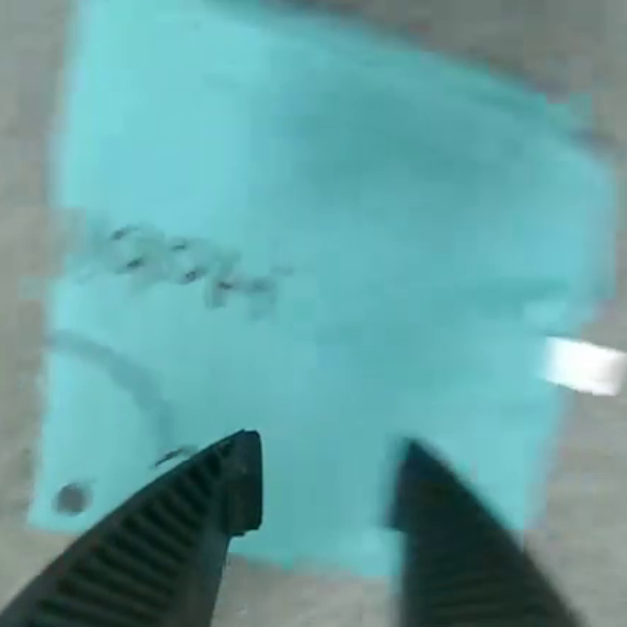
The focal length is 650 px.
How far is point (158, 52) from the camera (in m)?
0.190
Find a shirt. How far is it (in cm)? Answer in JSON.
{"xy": [322, 275], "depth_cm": 20.7}
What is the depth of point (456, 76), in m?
0.196
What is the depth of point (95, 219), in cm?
19.9
